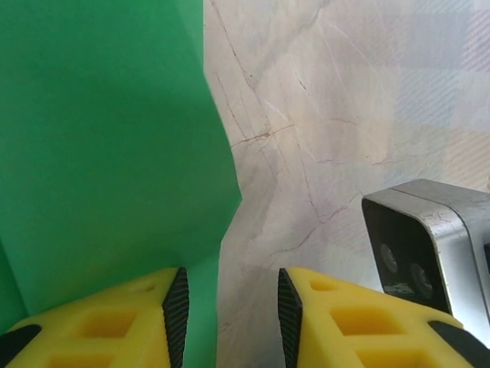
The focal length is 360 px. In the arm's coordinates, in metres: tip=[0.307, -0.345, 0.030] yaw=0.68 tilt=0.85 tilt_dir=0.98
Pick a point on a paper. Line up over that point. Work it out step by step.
Paper: at (79, 99)
Spot straight below the gripper: (201, 269)
Offset right in the image: about -0.031 m
Offset up in the image: about 0.049 m
Image right, in the arm's axes = (cos(yaw), sin(yaw)) = (cos(0.68), sin(0.68)) = (0.778, 0.629)
Image up, in the arm's axes = (-sin(yaw), cos(yaw)) = (-0.629, 0.778)
Move = offset right * image right + offset up * image up = -0.031 * (0.778, 0.629) + 0.049 * (-0.629, 0.778) = (-0.055, 0.019) m
Target = tip + move = (0.307, -0.345) + (-0.055, 0.019) = (0.252, -0.326) m
Length of the move = sqrt((-0.055)^2 + 0.019^2) = 0.058 m
Lined up before the move (within 0.02 m)? 0.058 >= 0.02, so no
